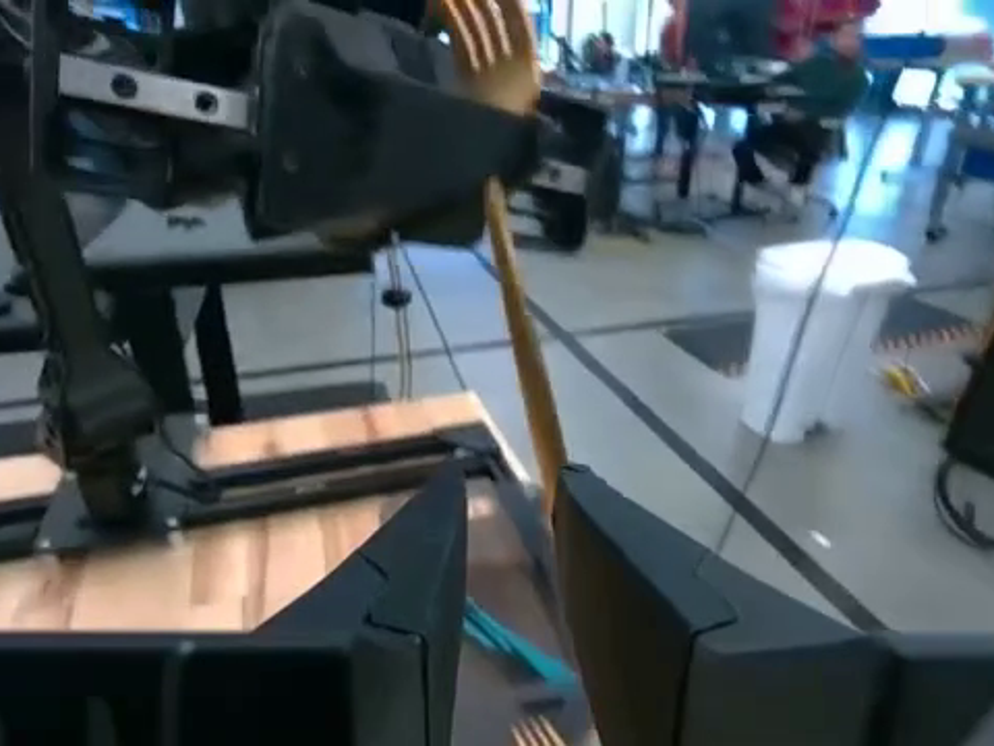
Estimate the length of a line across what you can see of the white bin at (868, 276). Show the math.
Actual size ≈ 55.0 cm
Edge pixels: (820, 419), (837, 250)
Size in pixels = √((837 - 820)² + (419 - 250)²) = 170 px
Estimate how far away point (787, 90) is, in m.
3.915
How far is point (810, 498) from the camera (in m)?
1.937
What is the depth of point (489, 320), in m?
3.182
